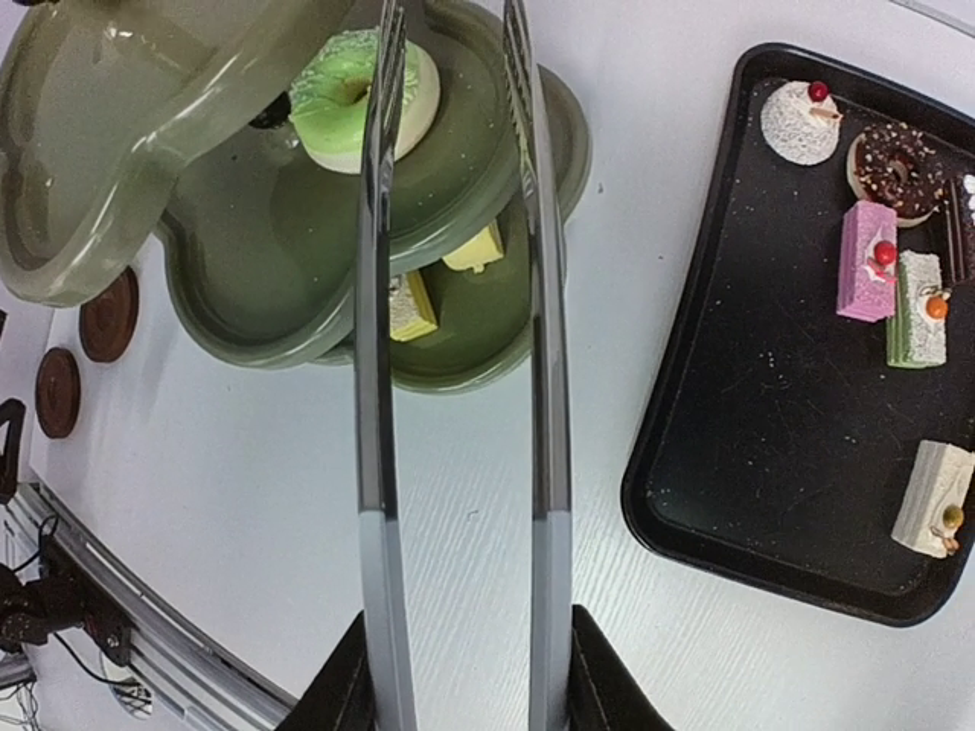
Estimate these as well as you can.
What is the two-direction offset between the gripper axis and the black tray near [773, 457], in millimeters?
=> 181 mm right / 85 mm down
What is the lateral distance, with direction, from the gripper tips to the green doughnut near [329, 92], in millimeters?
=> 59 mm left
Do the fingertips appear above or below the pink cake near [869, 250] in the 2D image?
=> below
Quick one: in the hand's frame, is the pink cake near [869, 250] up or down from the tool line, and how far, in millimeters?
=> 42 mm up
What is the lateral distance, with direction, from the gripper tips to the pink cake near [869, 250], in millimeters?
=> 226 mm right
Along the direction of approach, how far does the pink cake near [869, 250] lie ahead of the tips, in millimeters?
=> about 177 mm
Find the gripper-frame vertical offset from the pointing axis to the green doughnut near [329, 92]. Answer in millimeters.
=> 105 mm up
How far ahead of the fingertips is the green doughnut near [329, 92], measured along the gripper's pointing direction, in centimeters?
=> about 17 cm
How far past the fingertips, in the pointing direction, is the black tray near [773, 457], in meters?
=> about 0.16 m
